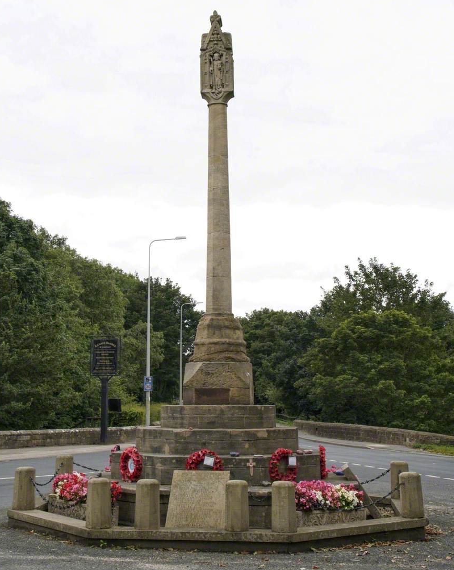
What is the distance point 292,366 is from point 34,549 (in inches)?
1760

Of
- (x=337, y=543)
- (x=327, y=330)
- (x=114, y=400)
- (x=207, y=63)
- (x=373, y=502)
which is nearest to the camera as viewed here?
(x=337, y=543)

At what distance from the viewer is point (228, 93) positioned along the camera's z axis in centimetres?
1584

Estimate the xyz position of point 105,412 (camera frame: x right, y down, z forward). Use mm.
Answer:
(-5288, 5584, 30245)

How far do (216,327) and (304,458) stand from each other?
336 centimetres

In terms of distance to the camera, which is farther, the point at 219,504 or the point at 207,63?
the point at 207,63

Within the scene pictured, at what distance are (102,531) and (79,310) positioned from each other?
43.6 metres

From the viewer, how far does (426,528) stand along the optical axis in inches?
467

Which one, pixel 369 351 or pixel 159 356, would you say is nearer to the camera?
pixel 369 351

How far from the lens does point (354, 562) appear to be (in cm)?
937

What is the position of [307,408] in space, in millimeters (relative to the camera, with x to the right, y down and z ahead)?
(6214, 9539, 53834)

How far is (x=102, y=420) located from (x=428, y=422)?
21.0 meters

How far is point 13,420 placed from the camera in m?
31.7

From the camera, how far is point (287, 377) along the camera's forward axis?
54318 millimetres

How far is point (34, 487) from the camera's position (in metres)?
12.2

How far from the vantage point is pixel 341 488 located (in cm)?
1163

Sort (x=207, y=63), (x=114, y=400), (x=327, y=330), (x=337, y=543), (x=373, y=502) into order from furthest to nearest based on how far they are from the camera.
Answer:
(x=327, y=330), (x=114, y=400), (x=207, y=63), (x=373, y=502), (x=337, y=543)

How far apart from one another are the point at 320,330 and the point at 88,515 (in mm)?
47251

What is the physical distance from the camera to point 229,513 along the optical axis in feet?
33.1

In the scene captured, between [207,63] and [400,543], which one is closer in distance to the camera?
[400,543]

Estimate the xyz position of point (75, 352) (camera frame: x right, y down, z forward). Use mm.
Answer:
(-8994, 3993, 41070)

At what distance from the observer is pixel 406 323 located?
4346 centimetres

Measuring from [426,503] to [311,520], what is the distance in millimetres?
5156
